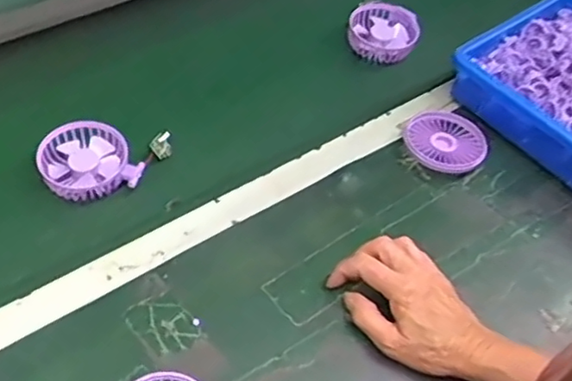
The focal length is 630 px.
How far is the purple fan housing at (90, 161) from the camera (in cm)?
66.0
